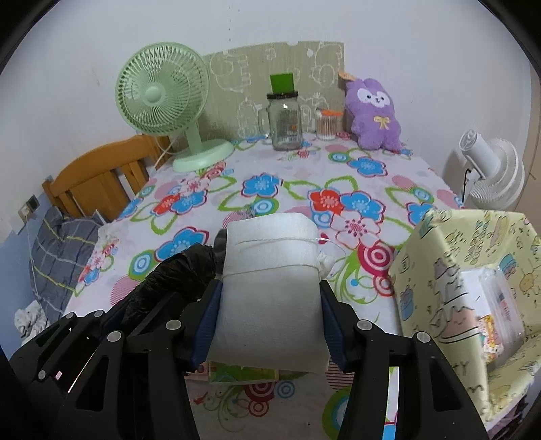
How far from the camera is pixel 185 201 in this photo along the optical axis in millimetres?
370

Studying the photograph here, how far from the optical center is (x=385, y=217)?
0.878 ft

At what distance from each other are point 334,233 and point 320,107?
43.9 centimetres

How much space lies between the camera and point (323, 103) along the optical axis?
0.498 meters

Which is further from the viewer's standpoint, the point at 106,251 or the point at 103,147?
the point at 103,147

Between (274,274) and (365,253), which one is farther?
(365,253)

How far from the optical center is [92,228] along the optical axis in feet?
2.202

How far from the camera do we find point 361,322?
0.075 metres

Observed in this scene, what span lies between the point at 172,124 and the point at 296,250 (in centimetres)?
40.7

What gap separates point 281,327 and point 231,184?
13.09 inches

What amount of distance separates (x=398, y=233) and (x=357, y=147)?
30.2cm

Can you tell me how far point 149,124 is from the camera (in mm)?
346

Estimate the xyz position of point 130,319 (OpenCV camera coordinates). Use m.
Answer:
(-0.085, 0.053, 0.099)

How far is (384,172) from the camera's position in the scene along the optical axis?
0.355 m

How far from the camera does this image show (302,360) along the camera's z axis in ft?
0.304

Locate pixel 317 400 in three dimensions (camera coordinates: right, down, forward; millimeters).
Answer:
(40, 139, 127)

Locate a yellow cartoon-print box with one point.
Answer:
(467,288)
